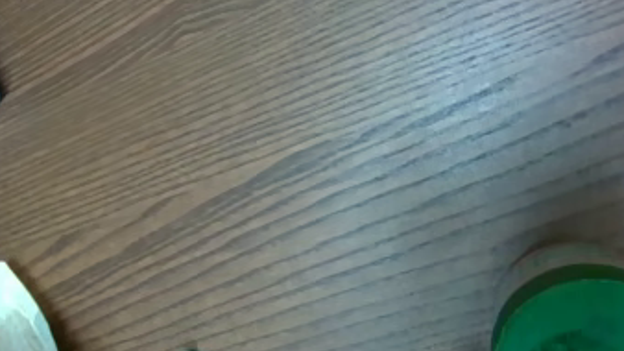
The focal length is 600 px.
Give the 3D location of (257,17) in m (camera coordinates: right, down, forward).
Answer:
(-0.029, -0.082, 0.316)

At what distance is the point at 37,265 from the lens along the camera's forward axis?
36.7cm

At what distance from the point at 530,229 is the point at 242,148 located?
147 mm

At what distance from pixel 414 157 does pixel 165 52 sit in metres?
0.149

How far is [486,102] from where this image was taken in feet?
0.935

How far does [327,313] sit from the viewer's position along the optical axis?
31.1 cm

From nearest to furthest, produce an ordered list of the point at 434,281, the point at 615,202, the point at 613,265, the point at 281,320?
the point at 613,265 → the point at 615,202 → the point at 434,281 → the point at 281,320

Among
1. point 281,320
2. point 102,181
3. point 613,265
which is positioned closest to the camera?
point 613,265

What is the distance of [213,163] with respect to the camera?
0.327 meters

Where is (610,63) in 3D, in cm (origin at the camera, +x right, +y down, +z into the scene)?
(12.5, -4.7, 27.0)

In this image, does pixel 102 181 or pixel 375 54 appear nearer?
pixel 375 54

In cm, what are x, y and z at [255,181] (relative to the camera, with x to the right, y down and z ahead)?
(-3.1, 0.4, 32.0)

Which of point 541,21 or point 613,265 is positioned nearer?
point 613,265

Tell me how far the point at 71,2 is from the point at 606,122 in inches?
11.48

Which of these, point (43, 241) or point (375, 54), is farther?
point (43, 241)

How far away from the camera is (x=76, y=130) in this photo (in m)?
0.353

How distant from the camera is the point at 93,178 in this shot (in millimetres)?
351

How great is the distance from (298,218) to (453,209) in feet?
0.254

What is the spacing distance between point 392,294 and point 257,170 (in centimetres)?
9.4

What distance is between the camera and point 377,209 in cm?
30.1

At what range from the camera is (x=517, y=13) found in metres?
0.280

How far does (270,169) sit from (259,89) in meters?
0.042

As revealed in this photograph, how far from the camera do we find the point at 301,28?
1.014 ft
